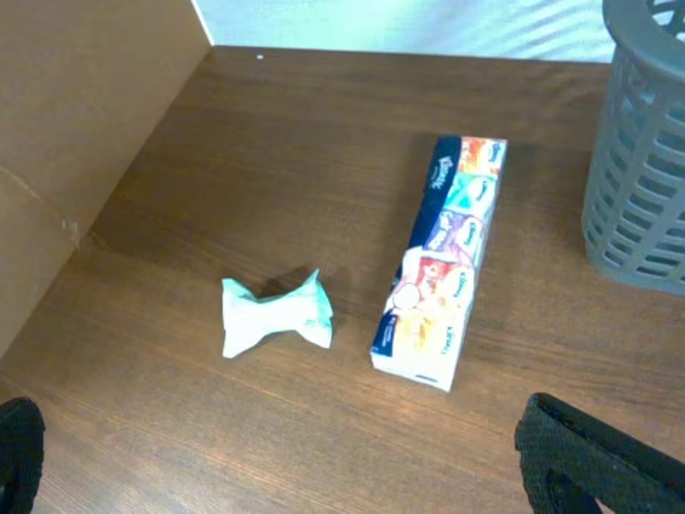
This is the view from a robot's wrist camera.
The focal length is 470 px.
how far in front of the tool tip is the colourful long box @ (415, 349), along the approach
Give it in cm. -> 25.9cm ahead.
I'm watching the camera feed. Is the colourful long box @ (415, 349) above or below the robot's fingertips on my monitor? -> The colourful long box @ (415, 349) appears above the robot's fingertips in the image.
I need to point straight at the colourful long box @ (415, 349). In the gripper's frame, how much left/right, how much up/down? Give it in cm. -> To center the colourful long box @ (415, 349) on the tool axis, the gripper moves 10.5cm right and 17.7cm down.
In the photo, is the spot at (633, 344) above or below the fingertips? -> The spot at (633, 344) appears above the fingertips in the photo.
